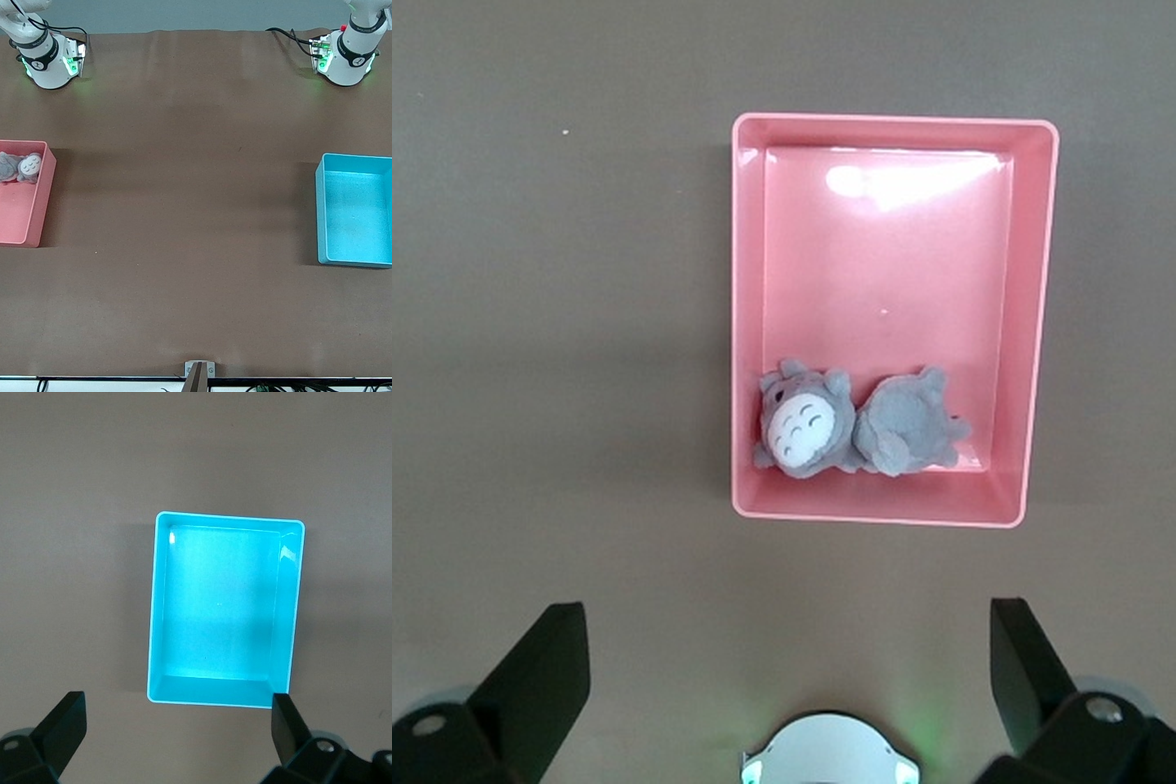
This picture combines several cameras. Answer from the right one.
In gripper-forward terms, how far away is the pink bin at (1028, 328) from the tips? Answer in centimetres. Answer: Around 38.8 cm.
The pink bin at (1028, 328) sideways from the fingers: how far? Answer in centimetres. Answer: Right 17.0 cm.
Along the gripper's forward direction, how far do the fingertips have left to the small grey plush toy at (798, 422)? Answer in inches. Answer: Around 16.2 in.
